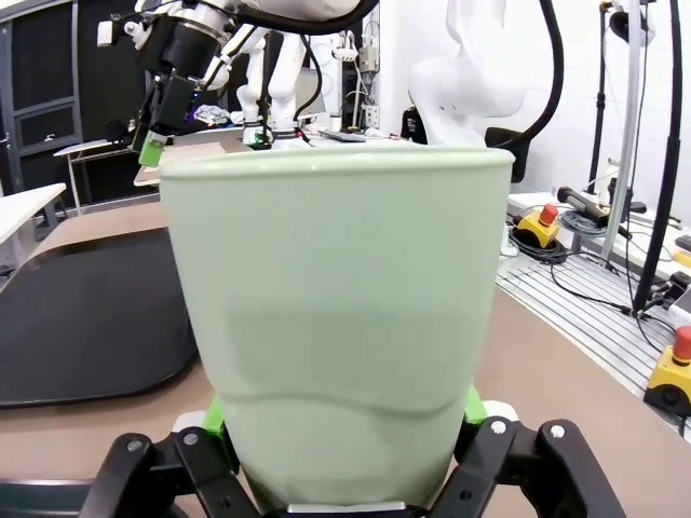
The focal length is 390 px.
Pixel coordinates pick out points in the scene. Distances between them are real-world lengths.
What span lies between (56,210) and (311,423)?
4.99 m

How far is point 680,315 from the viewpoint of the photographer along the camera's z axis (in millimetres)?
475

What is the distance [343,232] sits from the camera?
2.39 inches

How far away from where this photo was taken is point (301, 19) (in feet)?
1.24

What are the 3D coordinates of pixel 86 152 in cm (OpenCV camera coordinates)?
(-286.3, -126.4, 355.7)

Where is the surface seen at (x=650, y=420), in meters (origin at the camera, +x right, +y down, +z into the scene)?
(0.217, 0.109, 0.200)

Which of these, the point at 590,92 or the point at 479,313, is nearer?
the point at 479,313

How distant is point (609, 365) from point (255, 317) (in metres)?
0.59

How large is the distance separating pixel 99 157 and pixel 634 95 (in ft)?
14.95

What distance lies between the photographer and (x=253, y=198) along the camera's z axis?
0.195 feet

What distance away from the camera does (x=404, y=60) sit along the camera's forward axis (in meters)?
4.05

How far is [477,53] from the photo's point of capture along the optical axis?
0.56 meters

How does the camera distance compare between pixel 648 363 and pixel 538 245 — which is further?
pixel 538 245

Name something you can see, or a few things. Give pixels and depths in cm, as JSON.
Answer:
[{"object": "tumbler", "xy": [346, 313], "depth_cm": 6.7}]

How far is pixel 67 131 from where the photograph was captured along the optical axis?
11.753 feet

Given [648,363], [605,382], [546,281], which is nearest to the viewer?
[605,382]

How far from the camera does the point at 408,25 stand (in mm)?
3822

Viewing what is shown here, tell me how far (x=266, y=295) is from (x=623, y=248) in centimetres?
94.3
